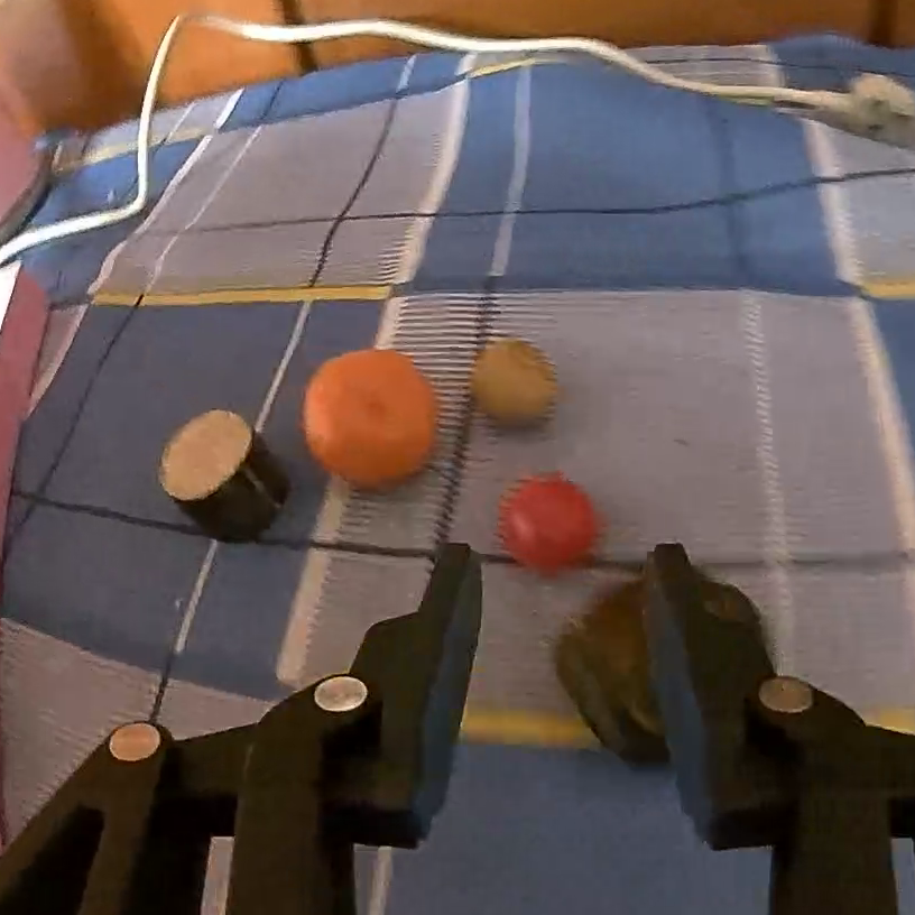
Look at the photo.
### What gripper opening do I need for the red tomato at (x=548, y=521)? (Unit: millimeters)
26 millimeters

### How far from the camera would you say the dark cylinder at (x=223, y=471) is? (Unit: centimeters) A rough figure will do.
18 centimeters

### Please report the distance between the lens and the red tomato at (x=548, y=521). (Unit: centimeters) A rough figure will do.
17 centimeters

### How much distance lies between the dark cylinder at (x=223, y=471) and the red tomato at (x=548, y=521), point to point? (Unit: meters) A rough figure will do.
0.10 meters

